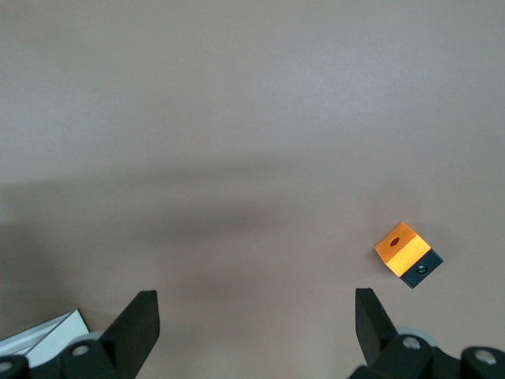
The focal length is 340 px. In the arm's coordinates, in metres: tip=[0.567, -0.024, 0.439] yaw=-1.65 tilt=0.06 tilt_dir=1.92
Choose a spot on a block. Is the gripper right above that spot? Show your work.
Block: pixel (404, 252)
Spot straight below the gripper: (283, 171)
Error right in the picture ≈ 0.198 m
Error up in the picture ≈ -0.125 m
Picture right, in the arm's axes = (cos(yaw), sin(yaw)) = (cos(-1.65), sin(-1.65)) = (-0.079, -0.997)
Picture up, in the arm's axes = (-sin(yaw), cos(yaw)) = (0.997, -0.079)
Move = error right × picture right + error up × picture up = 0.198 × (-0.079, -0.997) + (-0.125) × (0.997, -0.079) = (-0.140, -0.188) m
Target = tip + move = (0.567, -0.024) + (-0.140, -0.188) = (0.427, -0.212) m
Length of the move = √((-0.140)² + (-0.188)²) = 0.234 m
Lined up (within 0.02 m)? 0.234 ≥ 0.02, so no
